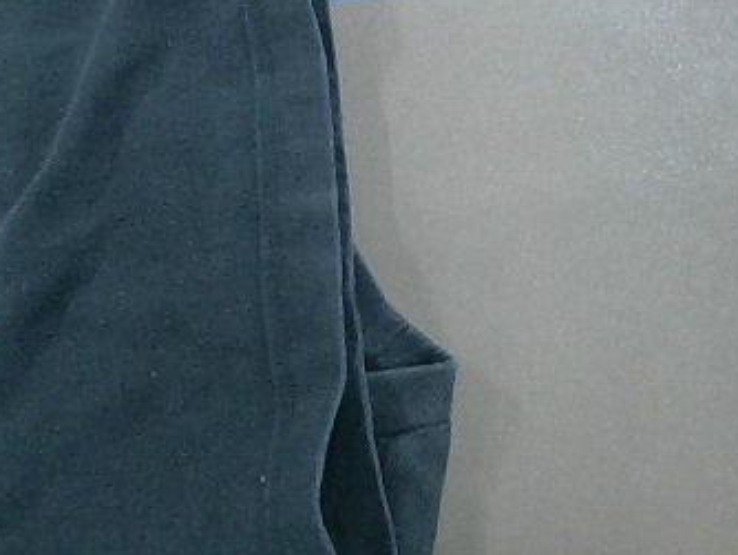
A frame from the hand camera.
(1) What's the camera's distance to the surface at x=162, y=447? Tell me briefly.
Solution: Around 27.2 centimeters.
(2) What's the as-the-crow-flies distance from the surface at x=661, y=480 to the surface at x=458, y=197? Tell me briefly.
Solution: Approximately 9.3 centimeters.
(3) Is the surface at x=661, y=480 farther from the camera than the surface at x=405, y=91, or is it the other way around? Answer in a sentence.
Solution: I think the surface at x=405, y=91.
(4) Is the separation between the surface at x=582, y=452 and the camera under 40 centimeters? Return a boolean.
Solution: true
